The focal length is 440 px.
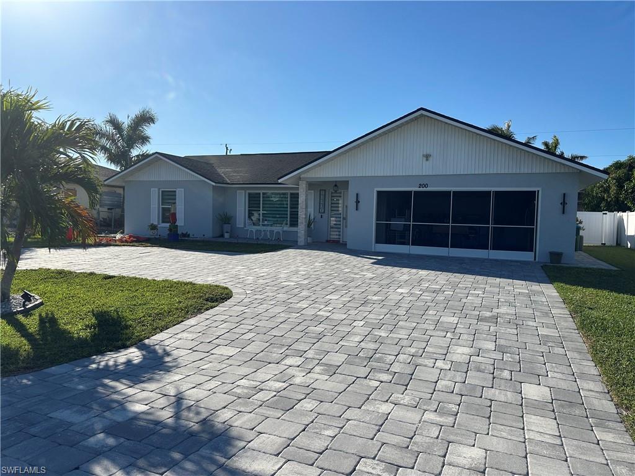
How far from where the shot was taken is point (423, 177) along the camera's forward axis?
15039mm

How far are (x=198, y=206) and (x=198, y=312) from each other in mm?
13865

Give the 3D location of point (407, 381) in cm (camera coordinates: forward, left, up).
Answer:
(444, -90, -144)

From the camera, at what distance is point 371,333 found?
599cm

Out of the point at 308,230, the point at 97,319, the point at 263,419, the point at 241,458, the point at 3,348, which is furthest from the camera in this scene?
the point at 308,230

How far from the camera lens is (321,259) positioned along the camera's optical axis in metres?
13.4

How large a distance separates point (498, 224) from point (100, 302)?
38.6 ft

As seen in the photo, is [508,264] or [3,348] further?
[508,264]

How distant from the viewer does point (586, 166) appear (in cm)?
1254

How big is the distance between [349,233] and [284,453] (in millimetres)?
13504

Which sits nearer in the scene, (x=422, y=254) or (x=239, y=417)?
(x=239, y=417)

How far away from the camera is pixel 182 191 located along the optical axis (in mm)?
20156

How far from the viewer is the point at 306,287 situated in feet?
29.5

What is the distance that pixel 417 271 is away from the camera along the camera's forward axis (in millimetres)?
11328

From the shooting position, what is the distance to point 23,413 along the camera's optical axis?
11.8 feet

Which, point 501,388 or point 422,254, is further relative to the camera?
point 422,254

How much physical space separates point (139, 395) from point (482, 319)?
5.01 meters

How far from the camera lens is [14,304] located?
7035 mm

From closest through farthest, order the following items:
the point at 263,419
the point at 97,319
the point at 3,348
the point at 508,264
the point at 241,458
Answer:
the point at 241,458 → the point at 263,419 → the point at 3,348 → the point at 97,319 → the point at 508,264

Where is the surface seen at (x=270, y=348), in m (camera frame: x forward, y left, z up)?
(5.36, 0.57, -1.33)

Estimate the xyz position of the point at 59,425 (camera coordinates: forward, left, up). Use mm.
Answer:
(3422, 1990, -1449)

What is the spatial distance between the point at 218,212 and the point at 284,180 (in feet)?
15.4

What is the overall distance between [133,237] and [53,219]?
13.6 m
